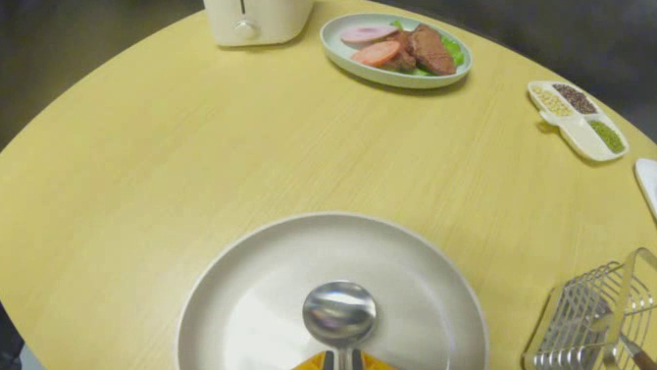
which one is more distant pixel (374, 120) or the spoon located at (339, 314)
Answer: pixel (374, 120)
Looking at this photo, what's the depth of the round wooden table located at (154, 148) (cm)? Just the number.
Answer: 31.8
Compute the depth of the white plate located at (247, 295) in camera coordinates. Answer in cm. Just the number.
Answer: 21.2
